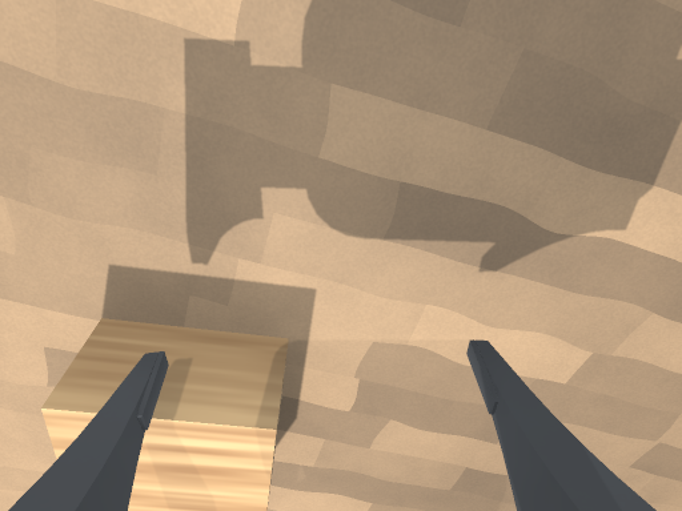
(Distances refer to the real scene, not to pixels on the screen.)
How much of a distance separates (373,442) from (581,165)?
109 mm

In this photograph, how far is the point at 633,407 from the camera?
0.481 ft

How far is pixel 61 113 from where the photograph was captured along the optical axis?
0.10 m

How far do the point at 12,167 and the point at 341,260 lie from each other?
7.8cm

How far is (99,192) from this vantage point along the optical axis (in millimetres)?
105

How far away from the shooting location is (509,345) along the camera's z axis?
0.431 ft

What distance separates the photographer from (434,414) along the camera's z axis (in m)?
0.15

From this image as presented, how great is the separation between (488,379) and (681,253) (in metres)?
0.06

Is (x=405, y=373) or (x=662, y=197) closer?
(x=662, y=197)

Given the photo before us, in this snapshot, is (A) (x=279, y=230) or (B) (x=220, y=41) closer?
(B) (x=220, y=41)

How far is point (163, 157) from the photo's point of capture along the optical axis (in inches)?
3.95

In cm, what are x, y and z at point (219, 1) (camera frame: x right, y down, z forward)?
(-2.3, -4.7, 8.4)

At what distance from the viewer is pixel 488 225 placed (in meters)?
0.11

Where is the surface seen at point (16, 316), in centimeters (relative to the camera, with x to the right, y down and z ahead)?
(-8.9, 1.7, 12.5)

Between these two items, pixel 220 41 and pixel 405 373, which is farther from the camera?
pixel 405 373

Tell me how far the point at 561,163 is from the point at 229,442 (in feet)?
0.33

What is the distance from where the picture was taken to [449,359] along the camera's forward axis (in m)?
0.14

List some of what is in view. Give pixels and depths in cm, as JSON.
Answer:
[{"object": "block", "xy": [193, 413], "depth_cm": 10.4}]
